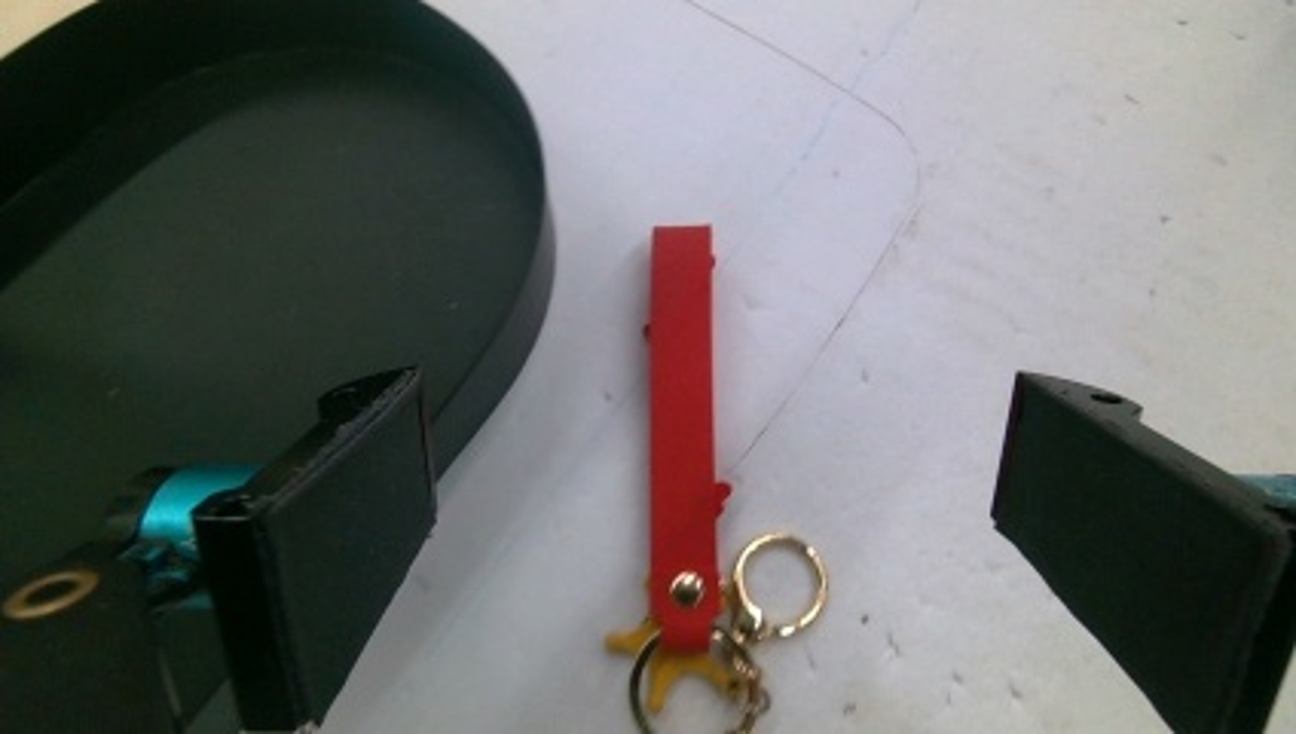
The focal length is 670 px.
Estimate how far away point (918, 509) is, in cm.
17.2
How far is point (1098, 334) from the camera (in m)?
0.189
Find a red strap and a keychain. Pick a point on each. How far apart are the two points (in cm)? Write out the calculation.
Red strap: pixel (689, 496), depth ≈ 16.2 cm
Keychain: pixel (683, 643), depth ≈ 15.2 cm
Offset across the image ≈ 3.2 cm
Depth offset = 16.2 - 15.2 = 1.0 cm
Straight-line distance = √(offset across the image² + depth offset²) = √(3.2² + 1.0²) = 3.4 cm
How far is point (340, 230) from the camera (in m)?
0.191
